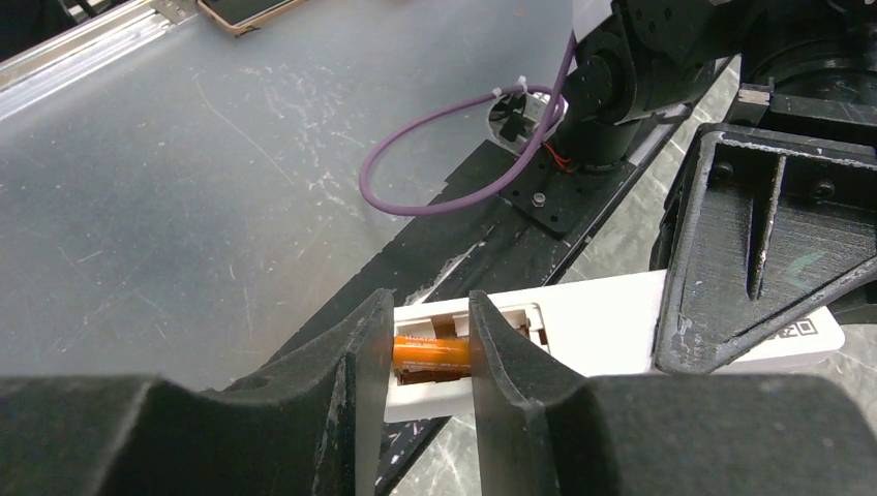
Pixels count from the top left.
In camera coordinates, the orange battery has a depth of 14.1 cm.
The sideways correction needed to align the end effector with the orange battery is 0.2 cm to the left.
